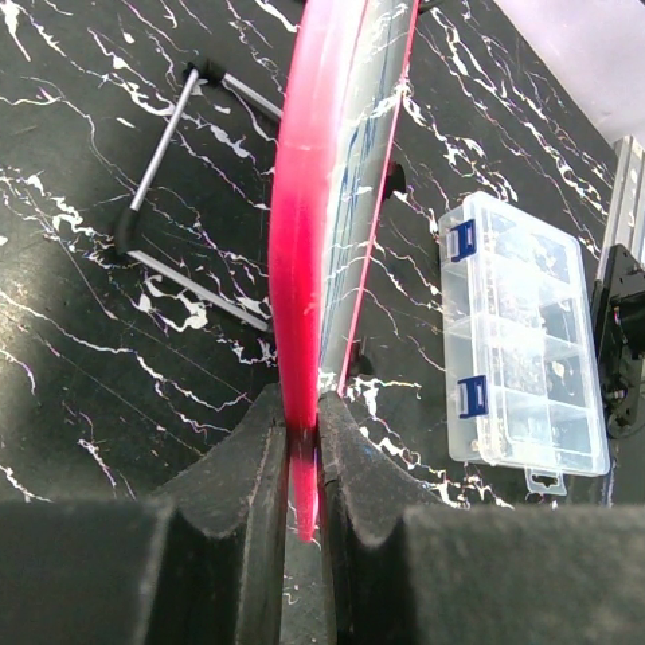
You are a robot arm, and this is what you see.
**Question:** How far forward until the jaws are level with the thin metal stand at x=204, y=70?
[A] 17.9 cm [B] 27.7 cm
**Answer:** [B]

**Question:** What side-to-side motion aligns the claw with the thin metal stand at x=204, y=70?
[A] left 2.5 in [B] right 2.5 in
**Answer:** [A]

